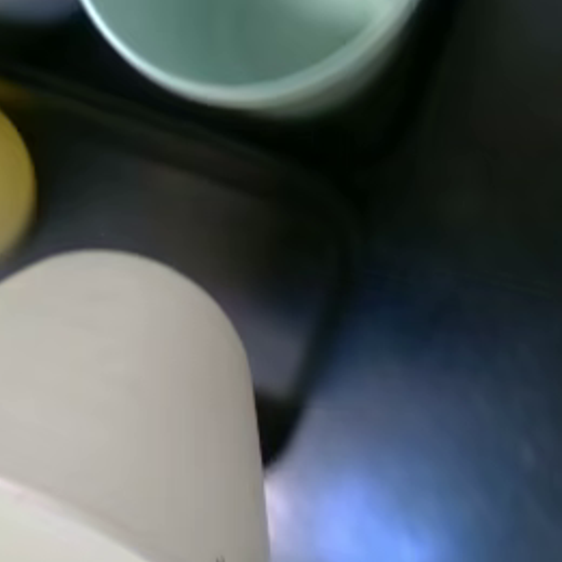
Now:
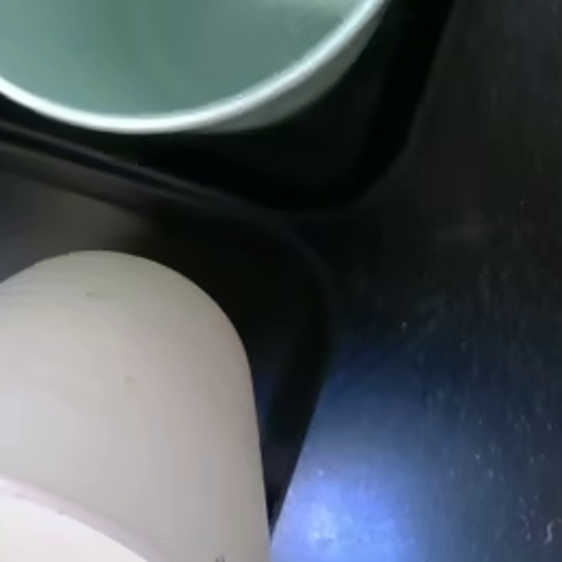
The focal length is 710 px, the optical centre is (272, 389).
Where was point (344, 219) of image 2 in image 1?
[371, 189]
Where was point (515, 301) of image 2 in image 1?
[503, 258]
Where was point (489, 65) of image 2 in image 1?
[487, 72]
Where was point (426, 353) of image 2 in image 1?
[432, 298]
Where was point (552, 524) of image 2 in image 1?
[530, 442]
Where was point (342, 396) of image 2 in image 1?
[363, 331]
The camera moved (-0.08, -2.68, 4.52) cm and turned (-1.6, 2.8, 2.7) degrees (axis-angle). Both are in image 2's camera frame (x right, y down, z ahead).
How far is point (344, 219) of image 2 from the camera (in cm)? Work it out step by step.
Match in image 1: (371, 189)
Lens distortion: small
With the camera's turn undone = (371, 189) rotated by (1.6, -2.8, -2.7) degrees = (327, 165)
Disparity in y = 165 - 219 = -54 px
Pixels from centre = 165 - 389 = -224 px
Depth = (focal length * move down - pixels from centre * move ahead) / disparity = (710 * (-2.68) - (-224) * 4.52) / (-54) = (-1902.8 - (-1012.48)) / (-54) = -890.32 / (-54) = 16.5 cm
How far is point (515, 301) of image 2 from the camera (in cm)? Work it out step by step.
Match in image 1: (503, 258)
Lens distortion: small
With the camera's turn undone = (503, 258) rotated by (1.6, -2.8, -2.7) degrees = (460, 230)
Disparity in y = 230 - 301 = -71 px
Pixels from centre = 230 - 389 = -159 px
Depth = (focal length * move down - pixels from centre * move ahead) / disparity = (710 * (-2.68) - (-159) * 4.52) / (-71) = (-1902.8 - (-718.68)) / (-71) = -1184.12 / (-71) = 16.7 cm
